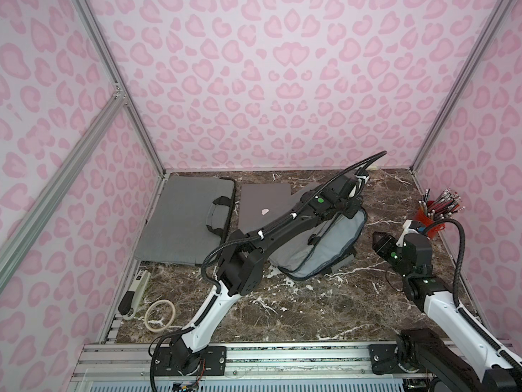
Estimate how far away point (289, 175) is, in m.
1.218
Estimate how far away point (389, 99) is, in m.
1.015
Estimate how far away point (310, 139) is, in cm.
115.0
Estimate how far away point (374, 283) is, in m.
0.896
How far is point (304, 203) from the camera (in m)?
0.645
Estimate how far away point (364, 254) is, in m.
0.964
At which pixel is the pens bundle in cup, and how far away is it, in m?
(439, 208), 0.922 m
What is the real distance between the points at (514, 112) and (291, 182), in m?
0.770
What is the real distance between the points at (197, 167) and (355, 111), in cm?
75.1
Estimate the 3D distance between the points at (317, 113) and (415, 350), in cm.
83.0
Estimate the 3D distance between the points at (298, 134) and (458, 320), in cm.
83.6
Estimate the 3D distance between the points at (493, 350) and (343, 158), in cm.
89.6
